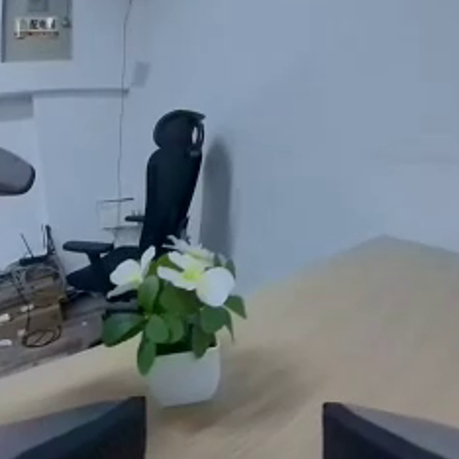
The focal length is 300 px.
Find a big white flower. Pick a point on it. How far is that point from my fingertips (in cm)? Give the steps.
Where the fingertips would meet: pixel (212, 403), depth ≈ 10.7 cm
Big white flower: pixel (195, 275), depth ≈ 21.2 cm
Ahead = object depth - fingertip depth = 21.2 - 10.7 = 10.5 cm
Right of the fingertips ≈ -1.9 cm
Down from the fingertips ≈ -4.5 cm
Total distance = √(ahead² + right² + down²) = √(10.5² + (-1.9)² + (-4.5)²) = 11.6 cm
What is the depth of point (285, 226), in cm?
111.7
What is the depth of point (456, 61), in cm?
52.0
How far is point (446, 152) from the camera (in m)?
0.612
